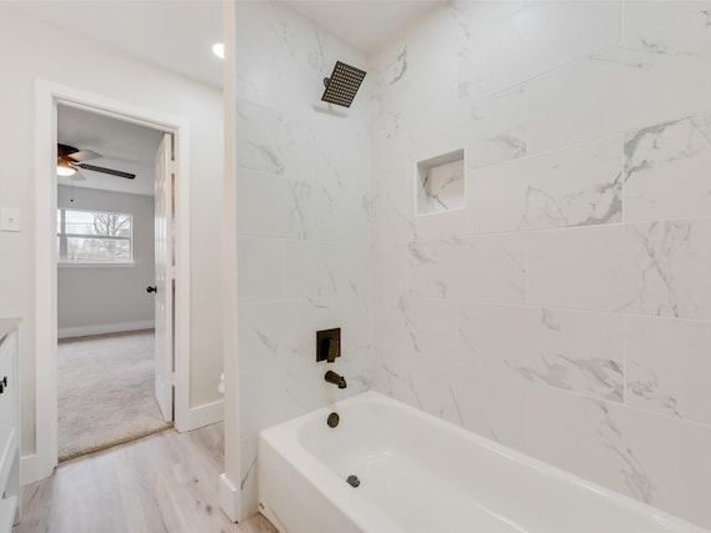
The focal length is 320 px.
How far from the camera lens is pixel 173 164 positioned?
2.22 metres

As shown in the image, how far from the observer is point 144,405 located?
8.31 feet

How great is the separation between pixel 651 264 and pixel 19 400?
8.40 ft

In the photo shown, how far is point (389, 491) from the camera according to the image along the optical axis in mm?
1472

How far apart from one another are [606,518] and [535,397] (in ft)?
1.26

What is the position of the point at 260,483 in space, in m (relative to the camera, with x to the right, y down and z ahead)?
(-0.43, 0.98, 1.42)

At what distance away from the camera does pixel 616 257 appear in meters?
1.06

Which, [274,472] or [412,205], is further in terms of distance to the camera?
[412,205]

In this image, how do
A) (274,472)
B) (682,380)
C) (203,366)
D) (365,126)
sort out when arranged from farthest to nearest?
(203,366) → (365,126) → (274,472) → (682,380)

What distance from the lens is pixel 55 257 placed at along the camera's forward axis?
67.1 inches

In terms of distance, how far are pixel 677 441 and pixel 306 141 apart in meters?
1.79

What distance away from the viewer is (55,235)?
1.69 metres

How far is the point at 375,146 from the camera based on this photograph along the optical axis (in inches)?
74.5

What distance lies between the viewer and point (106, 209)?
519cm

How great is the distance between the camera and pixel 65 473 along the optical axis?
1.70 metres

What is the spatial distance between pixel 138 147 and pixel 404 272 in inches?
135

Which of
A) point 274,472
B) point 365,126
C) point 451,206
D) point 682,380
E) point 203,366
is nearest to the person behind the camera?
point 682,380

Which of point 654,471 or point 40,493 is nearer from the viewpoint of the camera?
point 654,471

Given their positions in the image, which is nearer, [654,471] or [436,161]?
[654,471]

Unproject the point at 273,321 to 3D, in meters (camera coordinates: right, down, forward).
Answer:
(-0.39, 0.26, 1.50)

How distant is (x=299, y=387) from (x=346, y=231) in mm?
857

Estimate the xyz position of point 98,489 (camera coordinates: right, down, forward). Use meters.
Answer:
(-1.30, 1.13, 1.58)

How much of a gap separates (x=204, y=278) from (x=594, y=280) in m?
2.24
